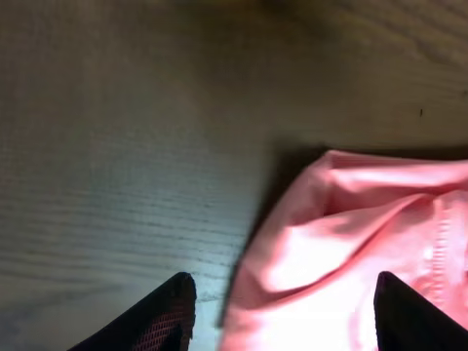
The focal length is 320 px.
Lining my fingers up with the pink cloth at (429, 208) takes a sideways move of 9.6 cm to the right.
